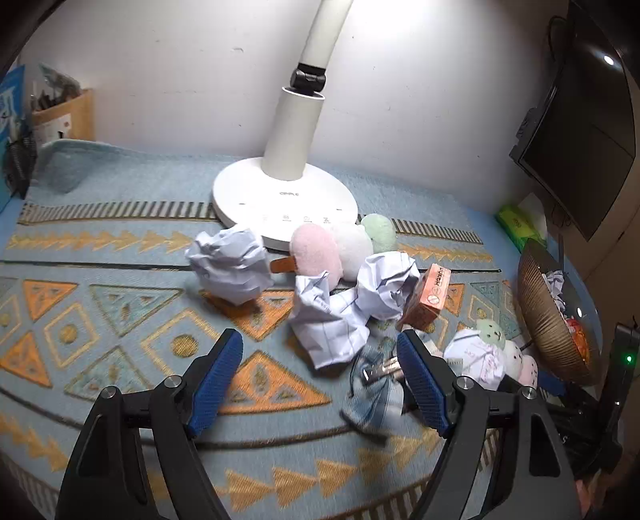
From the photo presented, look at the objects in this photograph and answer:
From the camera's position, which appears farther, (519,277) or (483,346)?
(519,277)

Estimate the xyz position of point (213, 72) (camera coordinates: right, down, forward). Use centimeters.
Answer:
(-12.1, -22.6, 20.0)

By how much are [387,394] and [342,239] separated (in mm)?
120

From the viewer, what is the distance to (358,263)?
0.197 metres

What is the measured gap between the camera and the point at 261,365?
0.144 m

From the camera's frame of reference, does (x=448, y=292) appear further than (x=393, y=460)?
Yes

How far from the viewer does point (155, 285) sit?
0.502 ft

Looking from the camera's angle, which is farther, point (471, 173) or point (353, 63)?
point (471, 173)

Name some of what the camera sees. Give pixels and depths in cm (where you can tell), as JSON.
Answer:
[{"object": "orange box", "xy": [428, 296], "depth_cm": 16.8}, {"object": "crumpled paper ball", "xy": [326, 324], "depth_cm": 14.0}, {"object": "wooden box", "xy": [64, 116]}, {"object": "metal clip", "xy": [387, 369], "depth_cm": 14.7}, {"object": "white desk lamp", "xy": [284, 196], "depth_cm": 23.9}, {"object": "monitor", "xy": [579, 140]}]

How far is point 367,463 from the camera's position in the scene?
11.5cm

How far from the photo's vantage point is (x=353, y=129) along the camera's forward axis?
0.297 meters

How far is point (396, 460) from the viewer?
11.9 centimetres

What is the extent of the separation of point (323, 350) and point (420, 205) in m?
0.308

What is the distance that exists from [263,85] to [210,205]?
6.35 inches

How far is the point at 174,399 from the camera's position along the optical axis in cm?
6.1

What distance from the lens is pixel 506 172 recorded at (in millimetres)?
389

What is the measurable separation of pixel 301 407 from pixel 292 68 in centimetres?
33.2

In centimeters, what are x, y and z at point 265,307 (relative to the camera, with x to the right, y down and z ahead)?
(-3.8, 2.9, 17.2)
